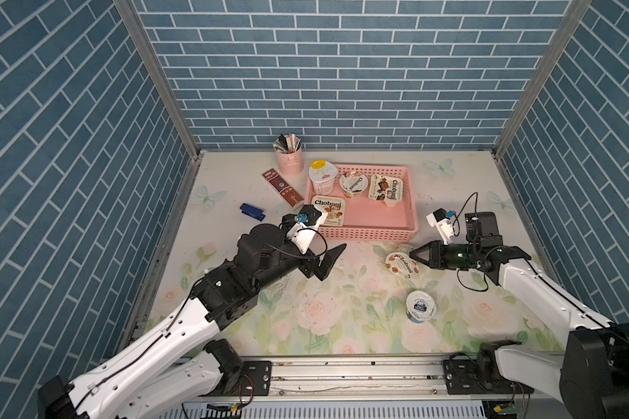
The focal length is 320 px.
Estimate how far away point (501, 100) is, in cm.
110.6
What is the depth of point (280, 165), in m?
1.126
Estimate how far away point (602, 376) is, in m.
0.409
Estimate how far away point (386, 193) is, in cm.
104.9
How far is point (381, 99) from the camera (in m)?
1.092
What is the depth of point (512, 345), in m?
0.661
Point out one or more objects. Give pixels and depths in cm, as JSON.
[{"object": "round Chobani yogurt dark", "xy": [352, 184], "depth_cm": 105.9}, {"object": "small blue white yogurt cup", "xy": [421, 306], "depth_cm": 80.8}, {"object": "square Chobani flip chocolate", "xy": [381, 186], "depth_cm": 106.6}, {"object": "white yellow yogurt cup", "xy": [323, 173], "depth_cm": 102.6}, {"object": "red pencil box", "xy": [286, 190], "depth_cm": 109.3}, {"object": "pens in cup", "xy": [283, 144], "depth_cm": 111.4}]
